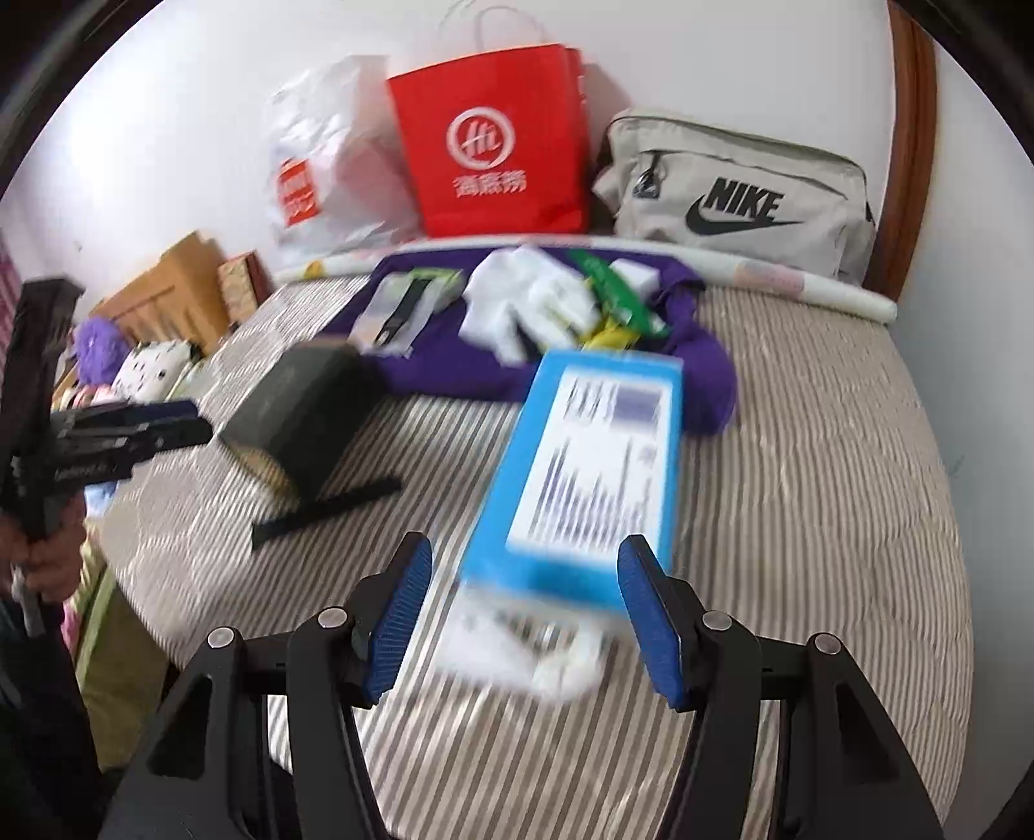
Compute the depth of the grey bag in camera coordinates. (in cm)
34.9 centimeters or so.
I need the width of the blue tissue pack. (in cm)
Something like 8.7 centimeters.
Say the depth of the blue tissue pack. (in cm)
Somewhere near 18.6 centimeters.
